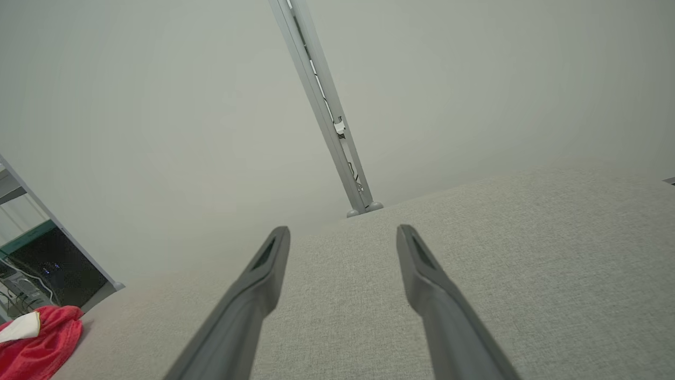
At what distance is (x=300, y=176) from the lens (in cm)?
76.4

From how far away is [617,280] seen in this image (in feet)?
0.68

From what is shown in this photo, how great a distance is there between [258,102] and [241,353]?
705mm

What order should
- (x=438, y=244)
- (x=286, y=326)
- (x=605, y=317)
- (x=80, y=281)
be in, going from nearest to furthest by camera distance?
(x=605, y=317)
(x=286, y=326)
(x=438, y=244)
(x=80, y=281)

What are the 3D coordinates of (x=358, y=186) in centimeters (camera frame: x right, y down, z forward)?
(5.9, -1.0, 77.8)

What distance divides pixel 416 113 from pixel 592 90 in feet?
1.35

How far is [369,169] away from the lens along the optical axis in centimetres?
75.2

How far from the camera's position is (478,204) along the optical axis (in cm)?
37.8

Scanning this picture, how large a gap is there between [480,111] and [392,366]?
0.64 metres

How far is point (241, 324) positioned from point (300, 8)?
698 mm

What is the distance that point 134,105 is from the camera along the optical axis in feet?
2.35

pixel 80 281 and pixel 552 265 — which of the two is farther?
pixel 80 281

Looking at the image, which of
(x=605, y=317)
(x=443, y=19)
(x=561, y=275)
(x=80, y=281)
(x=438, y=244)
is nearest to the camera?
(x=605, y=317)

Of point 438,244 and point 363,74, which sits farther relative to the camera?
point 363,74

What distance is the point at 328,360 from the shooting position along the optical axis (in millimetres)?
228

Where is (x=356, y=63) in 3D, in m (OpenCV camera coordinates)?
(0.043, -0.297, 0.646)

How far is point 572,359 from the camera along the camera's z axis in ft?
0.56

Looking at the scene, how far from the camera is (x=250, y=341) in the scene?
0.07 meters

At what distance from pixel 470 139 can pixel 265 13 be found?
572mm

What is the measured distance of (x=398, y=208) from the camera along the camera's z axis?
1.509ft

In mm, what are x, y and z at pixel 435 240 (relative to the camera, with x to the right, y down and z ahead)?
(124, 64, 332)

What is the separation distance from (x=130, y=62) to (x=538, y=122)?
40.47 inches

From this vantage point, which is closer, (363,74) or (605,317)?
(605,317)
